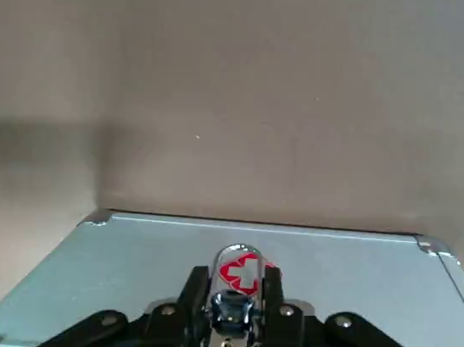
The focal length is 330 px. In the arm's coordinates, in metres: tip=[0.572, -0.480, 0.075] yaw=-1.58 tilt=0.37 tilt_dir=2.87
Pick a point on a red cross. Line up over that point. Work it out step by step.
Red cross: at (241, 272)
Where the gripper would land: (238, 281)
Gap right in the image: about 0.000 m
Gap up in the image: about -0.001 m
Image right, in the arm's axes = (cos(yaw), sin(yaw)) = (cos(-1.58), sin(-1.58)) = (-0.009, -1.000)
Image up, in the arm's axes = (-sin(yaw), cos(yaw)) = (1.000, -0.009)
Move = gap right * image right + gap up * image up = 0.000 * (-0.009, -1.000) + (-0.001) * (1.000, -0.009) = (-0.001, 0.000) m
New position = tip + move = (0.572, -0.480) + (-0.001, 0.000) = (0.571, -0.480) m
Distance to move = sqrt((-0.001)^2 + 0.000^2) = 0.001 m
Lined up to begin with (within 0.02 m)? 0.001 < 0.02, so yes
